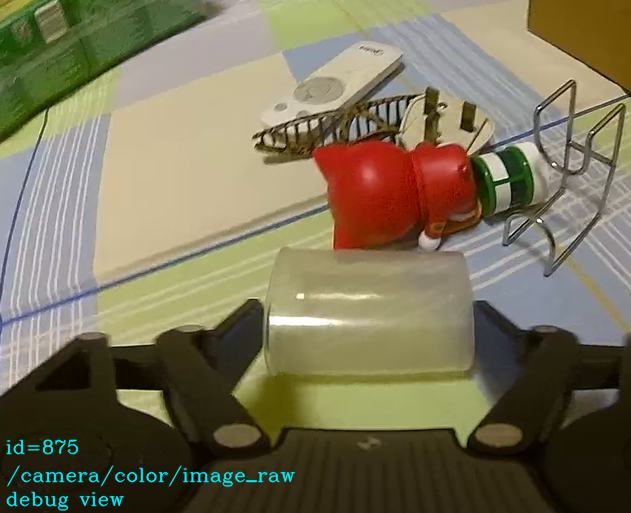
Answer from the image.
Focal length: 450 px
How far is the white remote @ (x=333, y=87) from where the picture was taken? 26.4 centimeters
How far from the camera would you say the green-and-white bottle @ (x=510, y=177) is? 18.5 centimeters
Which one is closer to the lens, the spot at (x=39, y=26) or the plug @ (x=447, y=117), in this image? the plug @ (x=447, y=117)
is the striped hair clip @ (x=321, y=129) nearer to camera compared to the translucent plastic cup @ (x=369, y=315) no
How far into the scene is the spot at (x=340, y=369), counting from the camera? 14.6 centimeters
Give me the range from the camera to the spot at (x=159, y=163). 26.7 centimeters
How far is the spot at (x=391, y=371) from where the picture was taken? 14.5 centimeters
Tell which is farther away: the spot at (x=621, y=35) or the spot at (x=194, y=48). the spot at (x=194, y=48)
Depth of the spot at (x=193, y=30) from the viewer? 38.5 centimeters
